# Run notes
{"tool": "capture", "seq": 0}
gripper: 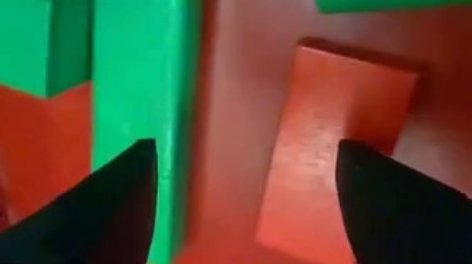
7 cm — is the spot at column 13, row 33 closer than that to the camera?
No

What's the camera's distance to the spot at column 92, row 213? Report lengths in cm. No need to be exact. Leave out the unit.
7

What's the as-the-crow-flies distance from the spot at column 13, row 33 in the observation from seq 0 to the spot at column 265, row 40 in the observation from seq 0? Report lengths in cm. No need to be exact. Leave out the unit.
7

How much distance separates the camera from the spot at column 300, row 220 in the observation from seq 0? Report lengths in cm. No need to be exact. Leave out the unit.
14

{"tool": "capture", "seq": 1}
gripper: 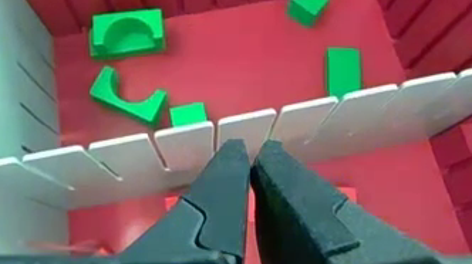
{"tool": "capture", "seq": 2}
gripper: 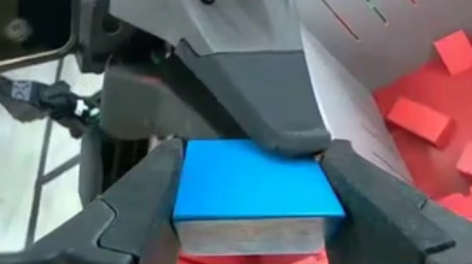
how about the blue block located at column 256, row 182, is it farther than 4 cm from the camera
Yes

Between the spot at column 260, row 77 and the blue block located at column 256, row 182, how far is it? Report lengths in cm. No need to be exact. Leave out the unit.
4

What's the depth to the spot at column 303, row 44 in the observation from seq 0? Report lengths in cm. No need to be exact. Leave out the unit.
13

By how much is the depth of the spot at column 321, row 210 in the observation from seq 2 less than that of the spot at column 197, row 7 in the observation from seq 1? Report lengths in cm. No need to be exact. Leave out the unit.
24

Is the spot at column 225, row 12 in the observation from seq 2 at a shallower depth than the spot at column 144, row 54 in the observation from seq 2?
Yes

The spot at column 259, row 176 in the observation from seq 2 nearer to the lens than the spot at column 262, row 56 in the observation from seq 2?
Yes

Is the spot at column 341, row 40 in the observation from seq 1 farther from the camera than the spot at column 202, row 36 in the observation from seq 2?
Yes

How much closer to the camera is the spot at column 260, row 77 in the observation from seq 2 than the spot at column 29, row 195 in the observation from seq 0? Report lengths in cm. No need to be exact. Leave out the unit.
6

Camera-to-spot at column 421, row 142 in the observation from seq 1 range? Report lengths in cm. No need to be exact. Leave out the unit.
31

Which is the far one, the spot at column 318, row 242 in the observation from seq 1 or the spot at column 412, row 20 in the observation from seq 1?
spot at column 412, row 20 in the observation from seq 1

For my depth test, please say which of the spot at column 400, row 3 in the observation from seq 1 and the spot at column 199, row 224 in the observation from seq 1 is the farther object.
spot at column 400, row 3 in the observation from seq 1

